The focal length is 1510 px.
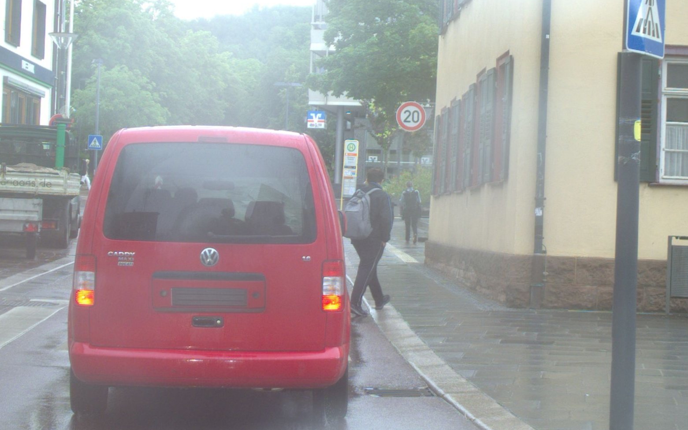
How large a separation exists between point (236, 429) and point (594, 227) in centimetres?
1011

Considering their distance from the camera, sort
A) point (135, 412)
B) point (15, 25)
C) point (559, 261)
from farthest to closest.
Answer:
point (15, 25)
point (559, 261)
point (135, 412)

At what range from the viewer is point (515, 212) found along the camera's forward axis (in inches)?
754

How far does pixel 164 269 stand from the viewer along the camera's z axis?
8536mm

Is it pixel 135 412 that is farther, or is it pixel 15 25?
pixel 15 25

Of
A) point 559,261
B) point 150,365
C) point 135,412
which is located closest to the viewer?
point 150,365

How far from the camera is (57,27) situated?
48.8 meters

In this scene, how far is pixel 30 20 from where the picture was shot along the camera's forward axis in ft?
148

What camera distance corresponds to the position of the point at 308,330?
339 inches

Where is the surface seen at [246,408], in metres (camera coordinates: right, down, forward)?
(-0.55, 1.09, 8.54)

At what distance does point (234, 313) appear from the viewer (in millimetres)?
8541

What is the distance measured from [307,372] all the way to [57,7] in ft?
138

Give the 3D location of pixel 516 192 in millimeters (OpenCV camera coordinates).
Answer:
(2198, -282, 19249)

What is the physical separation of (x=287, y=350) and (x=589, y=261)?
32.6 feet

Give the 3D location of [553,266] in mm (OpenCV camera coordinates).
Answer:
(2482, 604, 17959)

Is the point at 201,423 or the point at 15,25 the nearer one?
the point at 201,423

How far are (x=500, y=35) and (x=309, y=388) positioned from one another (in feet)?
45.4

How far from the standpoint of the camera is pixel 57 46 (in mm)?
48822

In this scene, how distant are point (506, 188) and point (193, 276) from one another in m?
12.1

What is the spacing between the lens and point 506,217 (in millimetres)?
20183

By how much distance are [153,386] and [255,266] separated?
883 millimetres

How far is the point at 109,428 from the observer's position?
346 inches

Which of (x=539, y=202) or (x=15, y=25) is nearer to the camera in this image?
(x=539, y=202)
